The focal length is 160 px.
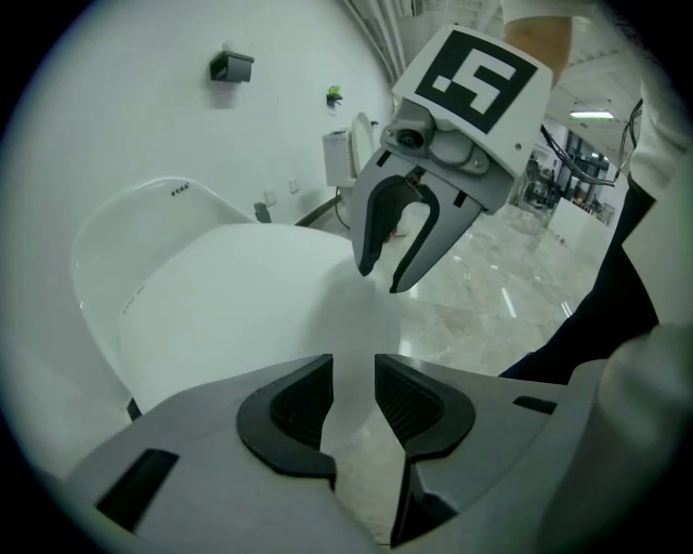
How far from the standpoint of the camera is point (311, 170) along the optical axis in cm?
117.2

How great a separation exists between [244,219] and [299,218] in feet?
2.979

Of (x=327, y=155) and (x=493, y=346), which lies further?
(x=327, y=155)

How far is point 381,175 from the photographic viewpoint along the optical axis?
0.410 feet

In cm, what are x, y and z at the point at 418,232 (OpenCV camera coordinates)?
(53.8, -34.3, 122.9)

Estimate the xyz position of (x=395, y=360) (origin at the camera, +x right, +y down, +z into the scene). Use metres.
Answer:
(0.030, 0.057, 0.099)

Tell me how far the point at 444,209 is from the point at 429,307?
26.32 inches

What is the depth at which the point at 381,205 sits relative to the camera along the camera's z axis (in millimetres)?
145

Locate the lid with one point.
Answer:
(238, 303)

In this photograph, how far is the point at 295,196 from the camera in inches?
42.56

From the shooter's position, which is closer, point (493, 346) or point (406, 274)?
point (406, 274)

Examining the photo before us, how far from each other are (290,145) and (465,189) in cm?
122.4

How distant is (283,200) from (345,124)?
1.396 metres

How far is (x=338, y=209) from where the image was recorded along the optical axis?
1.404m

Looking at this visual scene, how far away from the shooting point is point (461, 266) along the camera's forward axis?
2.938 ft

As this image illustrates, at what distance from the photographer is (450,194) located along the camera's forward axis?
10.0cm

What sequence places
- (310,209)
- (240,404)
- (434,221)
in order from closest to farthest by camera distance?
(240,404) → (434,221) → (310,209)

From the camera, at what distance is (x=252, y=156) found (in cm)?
66.4
